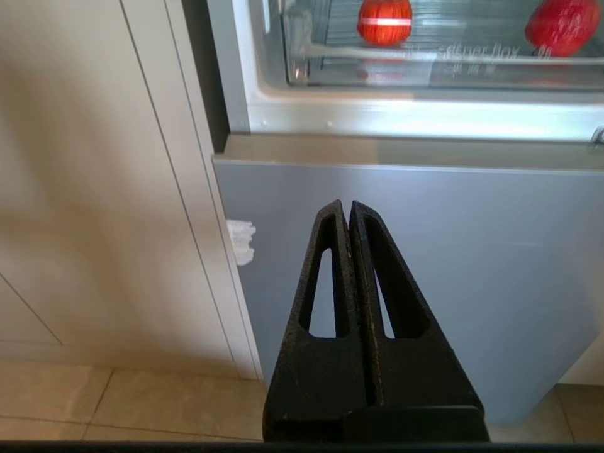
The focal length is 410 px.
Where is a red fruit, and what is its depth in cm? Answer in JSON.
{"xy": [564, 21], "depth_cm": 50.7}
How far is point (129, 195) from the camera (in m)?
0.673
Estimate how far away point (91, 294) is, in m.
0.898
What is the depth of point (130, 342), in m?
1.053
